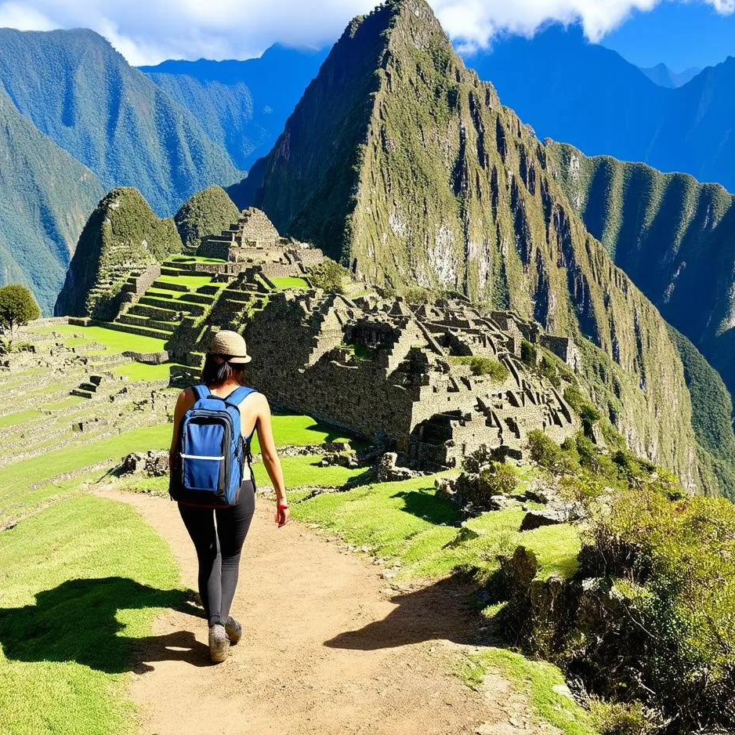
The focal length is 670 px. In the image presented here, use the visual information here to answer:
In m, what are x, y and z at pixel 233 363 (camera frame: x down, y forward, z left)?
(-0.04, 7.13, 1.41)

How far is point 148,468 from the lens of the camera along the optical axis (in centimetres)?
2404

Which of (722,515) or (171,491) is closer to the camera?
(171,491)

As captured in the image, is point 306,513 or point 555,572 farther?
point 306,513

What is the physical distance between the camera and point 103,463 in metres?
27.9

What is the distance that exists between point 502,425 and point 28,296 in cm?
5707

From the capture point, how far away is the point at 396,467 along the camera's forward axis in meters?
22.8

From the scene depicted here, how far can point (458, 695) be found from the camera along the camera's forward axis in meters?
6.96

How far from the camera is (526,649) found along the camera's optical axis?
807 centimetres

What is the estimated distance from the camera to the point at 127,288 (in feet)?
244

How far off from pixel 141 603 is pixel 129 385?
3408 cm

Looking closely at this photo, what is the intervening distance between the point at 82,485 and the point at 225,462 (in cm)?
2115

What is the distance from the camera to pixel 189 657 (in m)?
7.93

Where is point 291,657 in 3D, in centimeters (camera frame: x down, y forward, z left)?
(350, 813, 92)

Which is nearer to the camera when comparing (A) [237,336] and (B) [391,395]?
(A) [237,336]

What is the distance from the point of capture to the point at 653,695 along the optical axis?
7123mm

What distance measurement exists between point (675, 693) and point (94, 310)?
79649mm

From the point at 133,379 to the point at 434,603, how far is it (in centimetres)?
3897

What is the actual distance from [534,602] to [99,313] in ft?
247

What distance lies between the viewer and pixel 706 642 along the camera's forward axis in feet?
23.0

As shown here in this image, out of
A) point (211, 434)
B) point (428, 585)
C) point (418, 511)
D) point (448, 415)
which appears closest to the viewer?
point (211, 434)

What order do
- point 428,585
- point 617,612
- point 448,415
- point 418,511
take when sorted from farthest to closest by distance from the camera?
point 448,415, point 418,511, point 428,585, point 617,612

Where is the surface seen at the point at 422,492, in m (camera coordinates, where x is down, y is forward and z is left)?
(3.29, 17.72, -1.45)
